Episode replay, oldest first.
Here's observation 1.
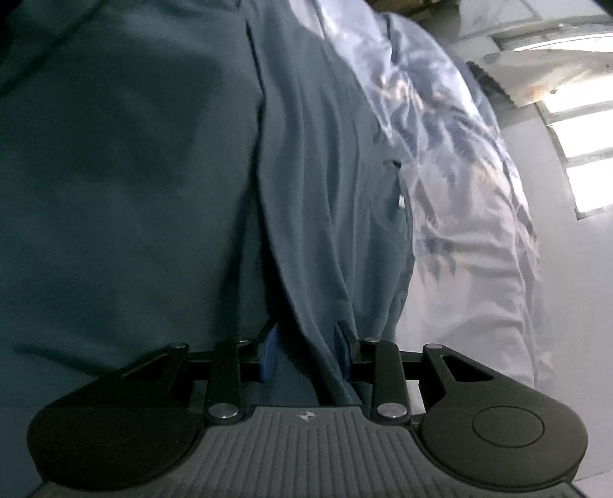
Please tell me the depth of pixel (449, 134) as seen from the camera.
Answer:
0.555 meters.
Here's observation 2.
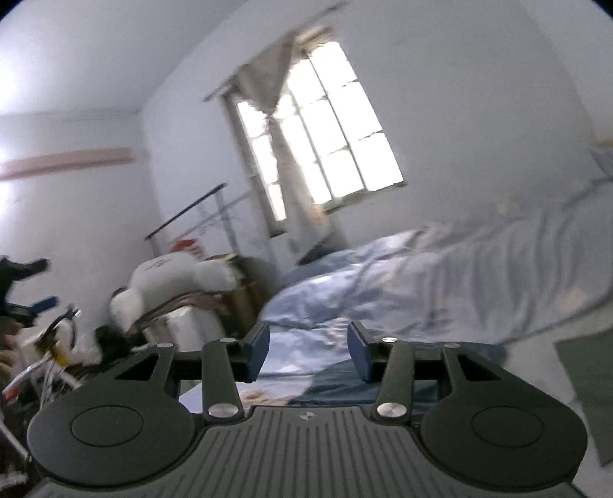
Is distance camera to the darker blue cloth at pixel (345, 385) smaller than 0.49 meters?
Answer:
No.
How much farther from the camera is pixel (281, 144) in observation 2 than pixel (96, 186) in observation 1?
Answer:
1.489 meters.
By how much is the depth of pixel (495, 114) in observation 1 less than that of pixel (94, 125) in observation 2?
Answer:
1.065 meters.
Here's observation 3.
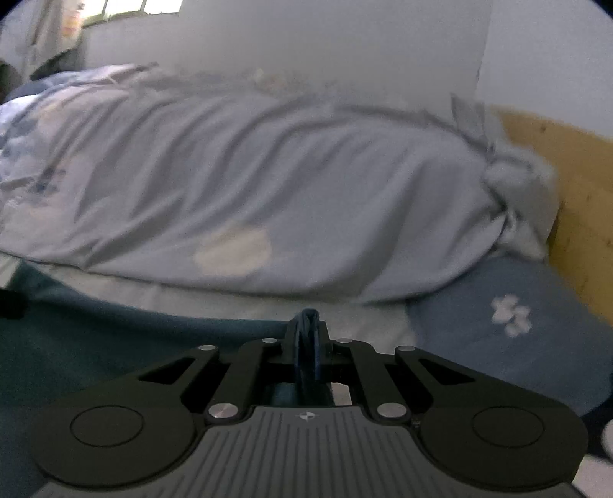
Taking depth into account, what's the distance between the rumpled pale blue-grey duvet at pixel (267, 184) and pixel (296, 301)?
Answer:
0.185 meters.
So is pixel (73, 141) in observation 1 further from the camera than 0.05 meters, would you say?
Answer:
Yes.
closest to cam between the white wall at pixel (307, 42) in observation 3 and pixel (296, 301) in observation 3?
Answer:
Pixel (296, 301) in observation 3.
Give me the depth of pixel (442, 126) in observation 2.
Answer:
1.190 meters.
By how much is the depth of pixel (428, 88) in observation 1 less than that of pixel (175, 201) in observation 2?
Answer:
1.652 meters.
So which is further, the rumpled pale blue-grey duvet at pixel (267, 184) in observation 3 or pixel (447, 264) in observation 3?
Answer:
The rumpled pale blue-grey duvet at pixel (267, 184) in observation 3.
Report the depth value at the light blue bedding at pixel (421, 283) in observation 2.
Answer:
0.936 meters.
